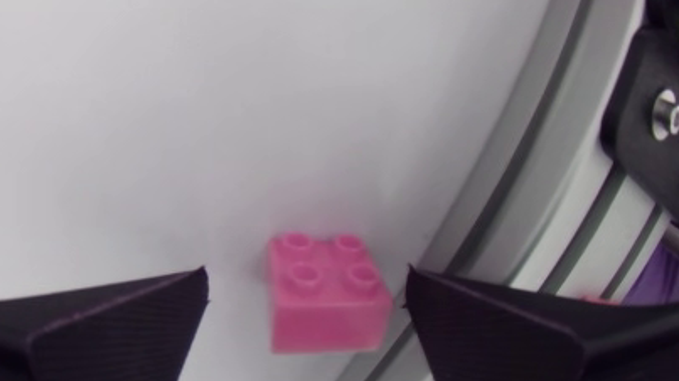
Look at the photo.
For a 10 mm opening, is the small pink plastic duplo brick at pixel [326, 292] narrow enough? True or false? False.
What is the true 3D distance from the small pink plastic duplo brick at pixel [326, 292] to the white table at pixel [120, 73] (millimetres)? 81 mm.
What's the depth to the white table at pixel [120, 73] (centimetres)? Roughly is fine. 9 cm.
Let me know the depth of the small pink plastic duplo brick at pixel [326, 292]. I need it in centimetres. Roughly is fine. 10 cm.
